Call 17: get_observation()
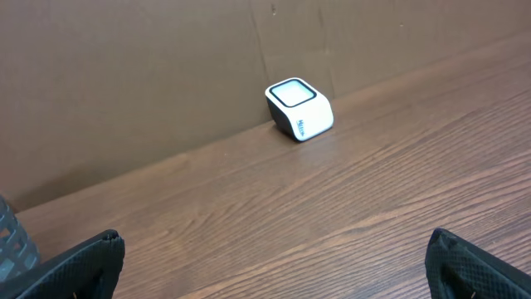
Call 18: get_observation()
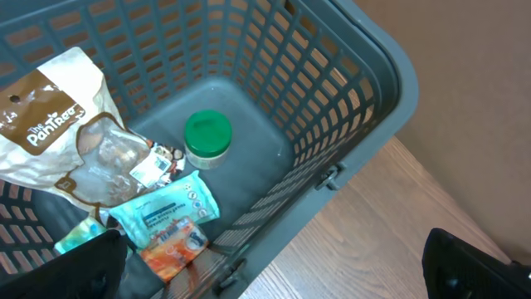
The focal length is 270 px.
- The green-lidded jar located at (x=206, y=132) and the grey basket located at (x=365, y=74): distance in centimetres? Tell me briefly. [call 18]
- approx 21.7 centimetres
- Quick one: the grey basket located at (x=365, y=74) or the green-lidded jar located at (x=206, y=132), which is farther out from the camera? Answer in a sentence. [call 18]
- I think the green-lidded jar.
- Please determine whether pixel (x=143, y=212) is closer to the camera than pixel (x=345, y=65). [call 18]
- no
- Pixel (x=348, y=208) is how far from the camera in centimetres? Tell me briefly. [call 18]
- Close to 50.5 centimetres.
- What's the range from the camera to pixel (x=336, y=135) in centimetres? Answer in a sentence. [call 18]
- It's roughly 35.6 centimetres from the lens.
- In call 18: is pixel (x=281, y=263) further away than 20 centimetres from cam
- yes
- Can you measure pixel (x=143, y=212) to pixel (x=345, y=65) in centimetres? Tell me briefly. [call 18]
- ~32.6 centimetres
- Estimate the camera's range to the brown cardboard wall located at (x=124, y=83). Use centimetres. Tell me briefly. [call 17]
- 54.7 centimetres, roughly.
